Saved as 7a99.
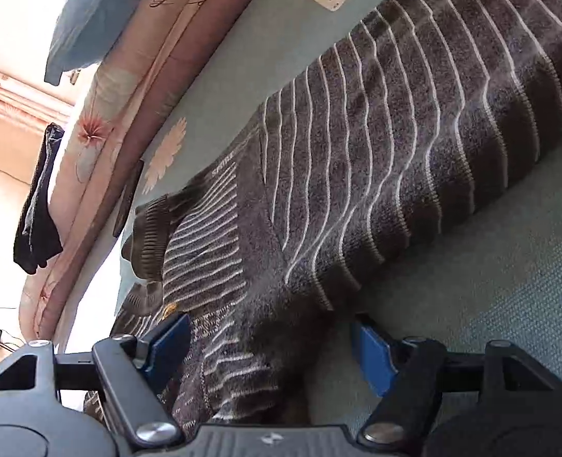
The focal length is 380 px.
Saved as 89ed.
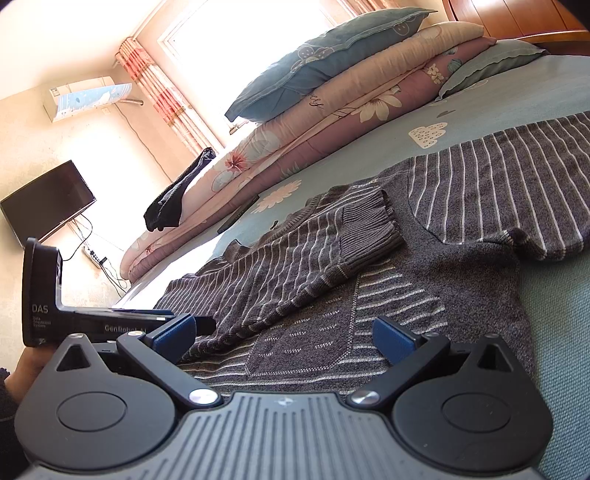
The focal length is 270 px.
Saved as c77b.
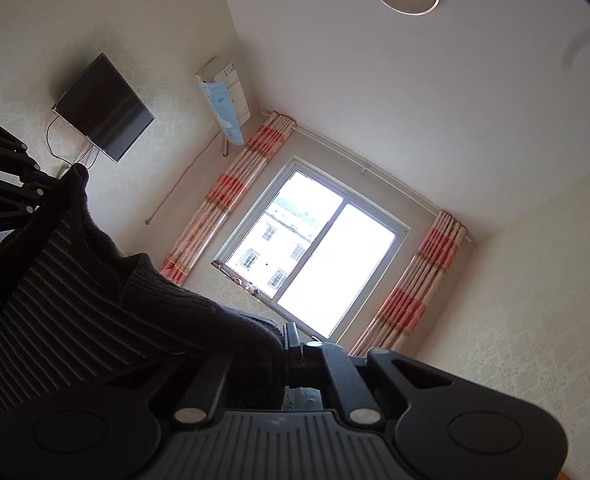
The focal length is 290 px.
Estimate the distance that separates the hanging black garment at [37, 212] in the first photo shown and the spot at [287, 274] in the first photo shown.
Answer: The actual distance between the hanging black garment at [37, 212] in the first photo shown and the spot at [287, 274] in the first photo shown is close to 94.7 centimetres.
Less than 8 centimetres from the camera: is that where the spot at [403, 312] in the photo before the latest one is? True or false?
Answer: false
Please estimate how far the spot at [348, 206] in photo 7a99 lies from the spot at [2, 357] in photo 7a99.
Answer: A straight line from the spot at [348, 206] in photo 7a99 to the spot at [2, 357] in photo 7a99 would be 208.9 centimetres long.
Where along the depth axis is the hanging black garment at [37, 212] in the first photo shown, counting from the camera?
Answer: The z-distance from the camera to the hanging black garment at [37, 212] in the first photo shown is 86.6 centimetres.
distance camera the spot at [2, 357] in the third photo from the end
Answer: The distance between the camera and the spot at [2, 357] in the third photo from the end comes out to 152.3 centimetres.
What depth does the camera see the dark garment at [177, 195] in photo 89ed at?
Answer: The camera depth at the dark garment at [177, 195] in photo 89ed is 99.0 centimetres.
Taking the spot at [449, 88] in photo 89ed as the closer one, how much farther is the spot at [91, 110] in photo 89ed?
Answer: The depth of the spot at [91, 110] in photo 89ed exceeds that of the spot at [449, 88] in photo 89ed by 139.5 centimetres.
